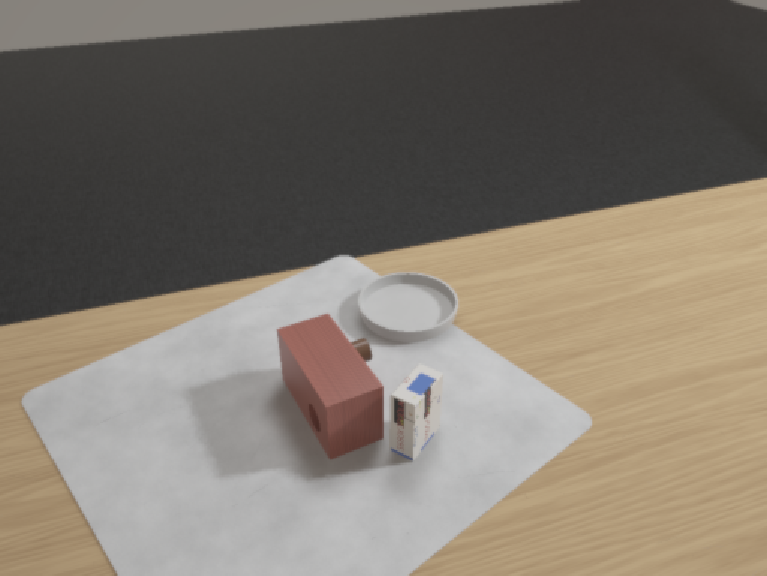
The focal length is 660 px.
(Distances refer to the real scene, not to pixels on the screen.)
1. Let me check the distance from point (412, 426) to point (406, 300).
188 millimetres
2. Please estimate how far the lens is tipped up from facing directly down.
55°
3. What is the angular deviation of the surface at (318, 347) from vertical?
90°
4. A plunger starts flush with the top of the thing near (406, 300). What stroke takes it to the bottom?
10 millimetres
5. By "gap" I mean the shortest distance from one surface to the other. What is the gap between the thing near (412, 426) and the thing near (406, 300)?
85 millimetres
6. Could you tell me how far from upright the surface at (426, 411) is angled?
0°
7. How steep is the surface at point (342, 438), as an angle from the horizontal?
90°
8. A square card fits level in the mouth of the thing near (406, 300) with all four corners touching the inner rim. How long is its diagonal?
86 millimetres
